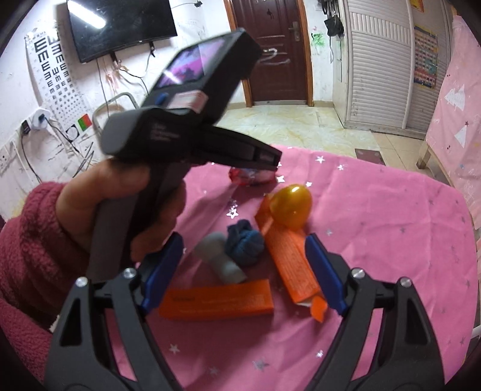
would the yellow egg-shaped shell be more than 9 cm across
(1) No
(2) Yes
(1) No

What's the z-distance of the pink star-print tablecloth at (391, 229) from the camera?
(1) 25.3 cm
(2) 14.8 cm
(2) 14.8 cm

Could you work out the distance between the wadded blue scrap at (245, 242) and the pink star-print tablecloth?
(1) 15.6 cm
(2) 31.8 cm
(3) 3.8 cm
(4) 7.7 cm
(1) 15.6 cm

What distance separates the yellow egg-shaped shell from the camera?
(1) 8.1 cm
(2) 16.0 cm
(2) 16.0 cm

